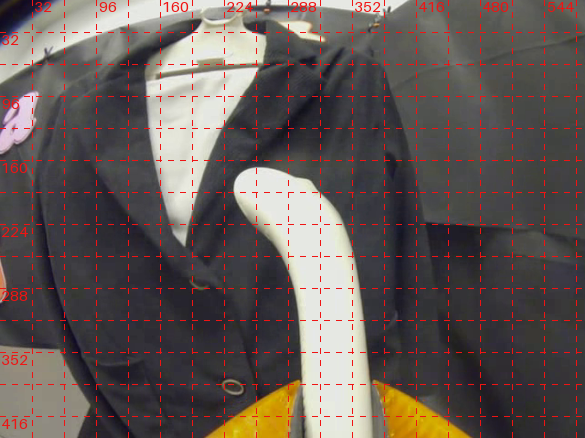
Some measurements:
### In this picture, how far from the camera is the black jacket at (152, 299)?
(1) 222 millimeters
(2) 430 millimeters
1

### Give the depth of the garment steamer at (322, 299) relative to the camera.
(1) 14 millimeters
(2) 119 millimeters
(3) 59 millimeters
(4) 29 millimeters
2

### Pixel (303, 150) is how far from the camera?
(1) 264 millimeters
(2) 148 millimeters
1

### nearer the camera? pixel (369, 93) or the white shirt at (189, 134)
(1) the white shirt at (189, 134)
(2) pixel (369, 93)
1

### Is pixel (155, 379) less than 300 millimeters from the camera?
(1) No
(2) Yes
2

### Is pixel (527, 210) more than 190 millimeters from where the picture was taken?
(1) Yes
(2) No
1

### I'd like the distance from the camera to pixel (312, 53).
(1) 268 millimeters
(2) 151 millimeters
1

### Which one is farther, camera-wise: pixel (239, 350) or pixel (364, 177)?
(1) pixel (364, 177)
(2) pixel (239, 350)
1

